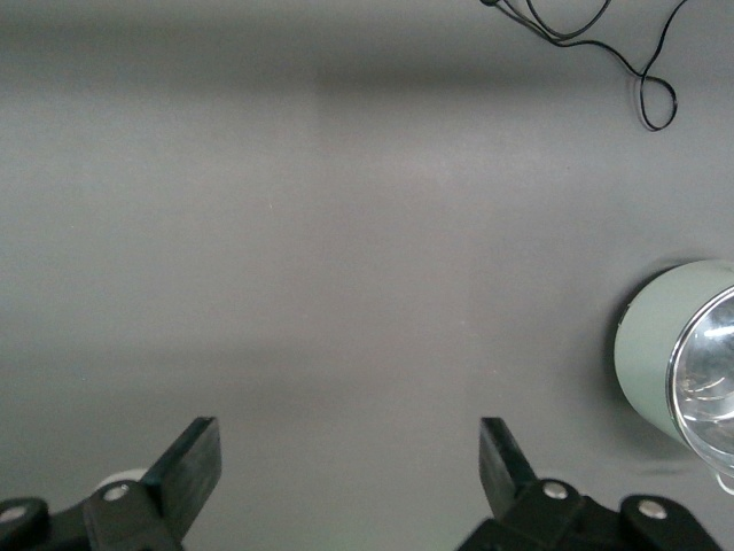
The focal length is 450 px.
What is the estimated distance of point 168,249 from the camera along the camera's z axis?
0.61 meters

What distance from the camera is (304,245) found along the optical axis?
60.8cm

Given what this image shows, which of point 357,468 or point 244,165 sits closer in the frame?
point 244,165

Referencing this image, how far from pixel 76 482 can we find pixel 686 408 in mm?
869

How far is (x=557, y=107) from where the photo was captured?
1.919 feet

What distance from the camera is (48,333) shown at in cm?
62.4

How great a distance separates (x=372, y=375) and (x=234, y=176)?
0.34 m

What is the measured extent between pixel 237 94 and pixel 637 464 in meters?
0.78

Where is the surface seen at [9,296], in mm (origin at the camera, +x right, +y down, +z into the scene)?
(-505, 27, 615)

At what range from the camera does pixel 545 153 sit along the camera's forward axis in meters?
0.59

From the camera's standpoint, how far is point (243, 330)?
2.048ft

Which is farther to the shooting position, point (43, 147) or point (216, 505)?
point (216, 505)

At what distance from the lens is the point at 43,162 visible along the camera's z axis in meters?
0.59

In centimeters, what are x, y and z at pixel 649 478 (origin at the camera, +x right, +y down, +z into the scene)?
(41.9, 30.1, 65.8)

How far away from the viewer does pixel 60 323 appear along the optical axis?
622 millimetres

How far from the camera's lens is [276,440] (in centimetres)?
64.7

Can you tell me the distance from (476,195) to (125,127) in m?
0.48

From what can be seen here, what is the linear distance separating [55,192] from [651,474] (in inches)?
37.19

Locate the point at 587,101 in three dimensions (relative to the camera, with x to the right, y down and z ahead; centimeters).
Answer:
(28.9, -23.3, 58.4)

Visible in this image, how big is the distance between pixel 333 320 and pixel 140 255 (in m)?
0.28
